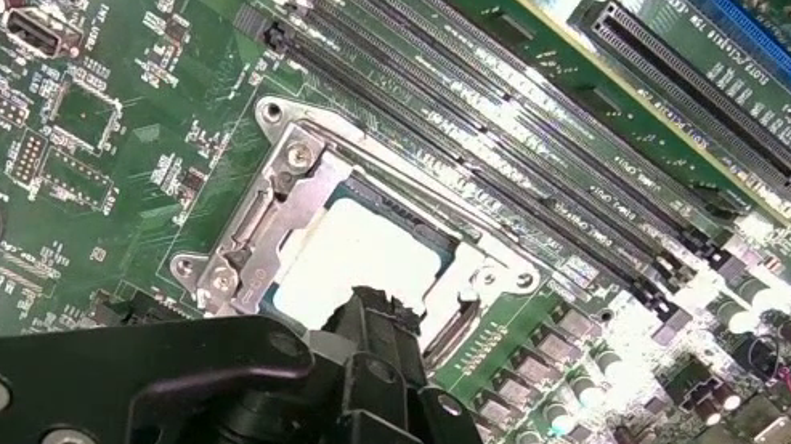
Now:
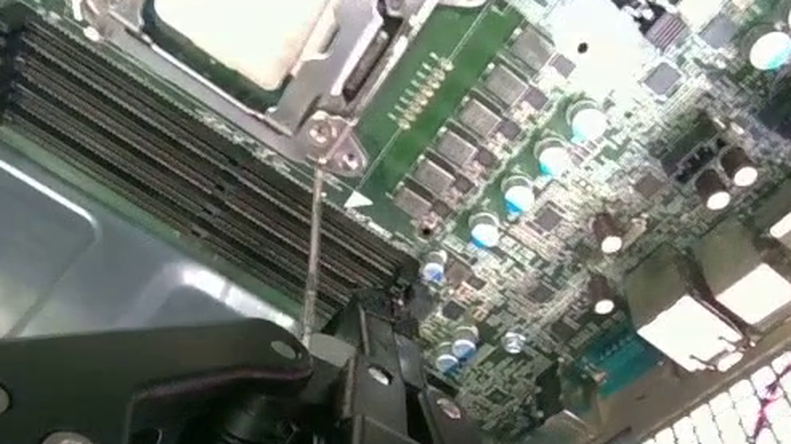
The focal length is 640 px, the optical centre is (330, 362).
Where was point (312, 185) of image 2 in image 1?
hidden
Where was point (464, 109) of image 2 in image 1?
[520, 363]
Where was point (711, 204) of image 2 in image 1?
[709, 422]
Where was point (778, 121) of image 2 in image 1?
[753, 367]
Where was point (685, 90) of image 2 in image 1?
[680, 342]
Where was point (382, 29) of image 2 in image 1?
[459, 311]
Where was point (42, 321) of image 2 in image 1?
out of view
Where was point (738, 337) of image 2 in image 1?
out of view
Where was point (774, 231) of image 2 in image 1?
[756, 439]
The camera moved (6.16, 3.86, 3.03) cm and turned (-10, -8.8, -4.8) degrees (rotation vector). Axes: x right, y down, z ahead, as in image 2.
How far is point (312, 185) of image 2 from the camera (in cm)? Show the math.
In image 1: hidden, so can't triangulate
Depth by eye ≈ 19.8 cm
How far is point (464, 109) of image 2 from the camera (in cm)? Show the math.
In image 1: (520, 363)
Lens distortion: small
Without the rotation = (520, 363) rotated by (10, 8.8, 4.8) degrees = (641, 268)
Shift in x = 641 - 464 = 177 px
Pixels from centre = 641 - 330 = 311 px
Depth = (focal length * move right - pixels from centre * move ahead) / shift = (640 * 6.16 - 311 * 3.03) / 177 = (3942.4 - 942.33) / 177 = 3000.07 / 177 = 16.9 cm
